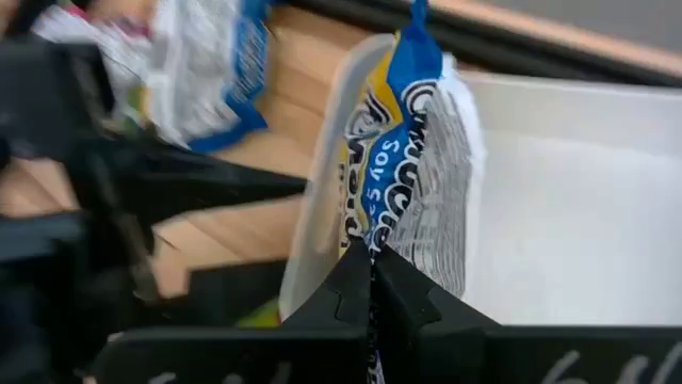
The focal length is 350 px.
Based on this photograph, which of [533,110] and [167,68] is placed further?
[167,68]

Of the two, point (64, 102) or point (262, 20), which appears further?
point (262, 20)

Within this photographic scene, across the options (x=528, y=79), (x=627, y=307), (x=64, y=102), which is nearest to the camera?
(x=64, y=102)

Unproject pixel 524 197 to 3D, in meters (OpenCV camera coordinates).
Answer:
(0.108, 0.002, 0.199)

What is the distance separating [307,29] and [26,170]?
29.6 cm

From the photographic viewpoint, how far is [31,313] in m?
0.121

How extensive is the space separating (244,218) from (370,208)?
0.549 feet

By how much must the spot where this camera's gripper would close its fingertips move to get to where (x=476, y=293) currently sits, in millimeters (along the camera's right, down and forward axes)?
(69, 39, 88)

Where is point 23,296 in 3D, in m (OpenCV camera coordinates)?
(-0.110, 0.036, 0.120)

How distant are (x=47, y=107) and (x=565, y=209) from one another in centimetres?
23.6

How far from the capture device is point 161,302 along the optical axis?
0.175 meters

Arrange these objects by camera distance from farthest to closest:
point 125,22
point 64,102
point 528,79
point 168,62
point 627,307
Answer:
point 125,22 > point 168,62 > point 528,79 > point 627,307 > point 64,102

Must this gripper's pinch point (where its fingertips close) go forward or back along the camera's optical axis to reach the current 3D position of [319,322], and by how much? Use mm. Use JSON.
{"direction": "back", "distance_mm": 50}

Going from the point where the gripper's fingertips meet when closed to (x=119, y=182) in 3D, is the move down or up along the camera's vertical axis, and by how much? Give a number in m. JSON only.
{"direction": "up", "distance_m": 0.023}

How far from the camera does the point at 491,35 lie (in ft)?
0.686

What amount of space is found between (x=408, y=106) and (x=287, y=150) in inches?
6.18

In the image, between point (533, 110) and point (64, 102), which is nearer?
point (64, 102)

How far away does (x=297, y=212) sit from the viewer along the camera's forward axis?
0.783 feet

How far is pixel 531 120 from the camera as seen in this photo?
201 millimetres

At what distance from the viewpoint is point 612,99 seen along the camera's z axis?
6.85 inches

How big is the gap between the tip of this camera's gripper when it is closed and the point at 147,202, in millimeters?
94

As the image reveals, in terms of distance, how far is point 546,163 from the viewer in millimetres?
198

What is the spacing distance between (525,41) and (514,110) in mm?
42

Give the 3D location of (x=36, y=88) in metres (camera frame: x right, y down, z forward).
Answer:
(-0.091, -0.032, 0.104)

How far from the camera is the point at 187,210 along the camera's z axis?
0.488 ft

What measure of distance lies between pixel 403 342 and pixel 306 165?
18.3 centimetres

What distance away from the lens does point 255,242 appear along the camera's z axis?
245mm
